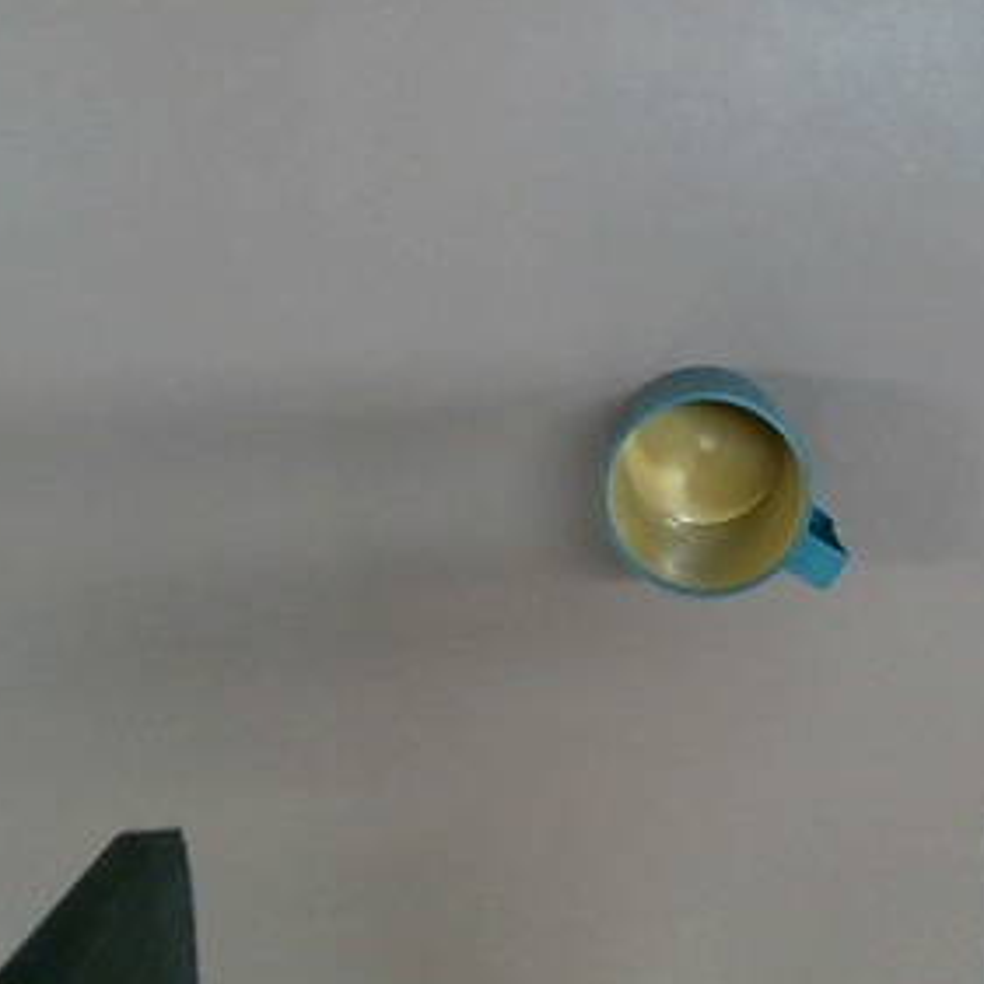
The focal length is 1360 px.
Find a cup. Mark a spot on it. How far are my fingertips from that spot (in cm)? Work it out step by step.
Where the fingertips would meet: pixel (591, 849), depth ≈ 16.4 cm
Cup: pixel (709, 474), depth ≈ 61.5 cm
Ahead = object depth - fingertip depth = 61.5 - 16.4 = 45.1 cm
Right of the fingertips ≈ 2.4 cm
Down from the fingertips ≈ -0.6 cm
Distance = sqrt(ahead^2 + right^2 + down^2) = sqrt(45.1^2 + 2.4^2 + (-0.6)^2) = 45.2 cm
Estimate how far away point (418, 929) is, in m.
0.653
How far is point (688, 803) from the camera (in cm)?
64.2
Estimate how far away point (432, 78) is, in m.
0.598
